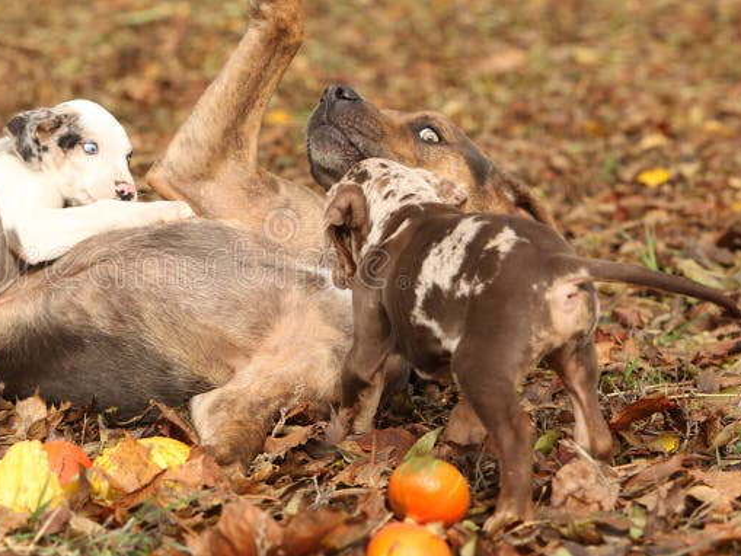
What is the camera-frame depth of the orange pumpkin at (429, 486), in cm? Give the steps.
Opposite edges: (388, 490), (470, 491)
Physical size across the line of sight ≈ 23.0 cm
Apparent size = √((470 − 388)² + (491 − 490)²) = 82 px
Focal length ≈ 1230 px
Depth = focal length × physical size ÷ apparent size = 1230 × 23.0 ÷ 82 = 345.0 cm
